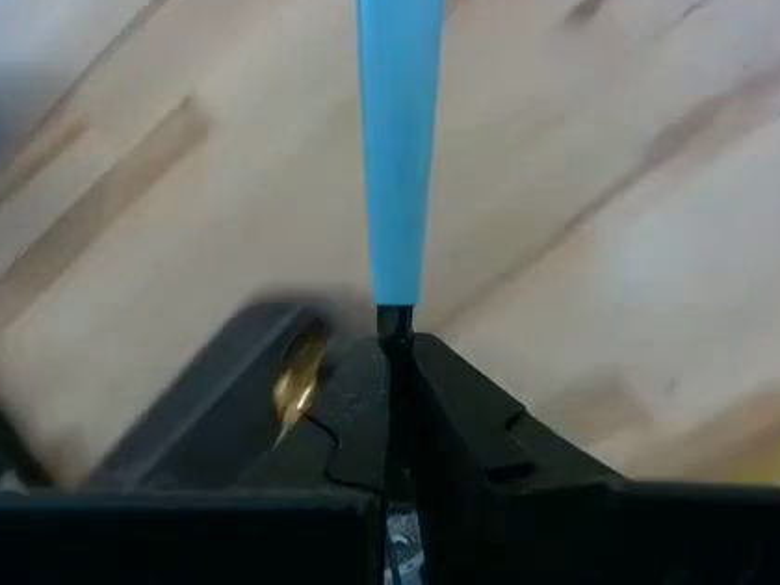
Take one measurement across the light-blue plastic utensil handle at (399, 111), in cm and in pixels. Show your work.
Real size ≈ 1.2 cm
Edge pixels: (361, 111), (435, 111)
Size in the image = 435 - 361 = 74 px
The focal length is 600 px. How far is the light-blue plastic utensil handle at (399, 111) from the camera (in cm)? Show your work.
Depth = focal length * real size / size in the image = 600 * 1.2 / 74 = 9.7 cm
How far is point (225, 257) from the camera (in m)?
0.305
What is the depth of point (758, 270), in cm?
24.8
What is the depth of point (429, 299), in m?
0.282
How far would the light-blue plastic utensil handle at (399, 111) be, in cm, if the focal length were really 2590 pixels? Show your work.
Depth = focal length * real size / size in the image = 2590 * 1.2 / 74 = 42.0 cm
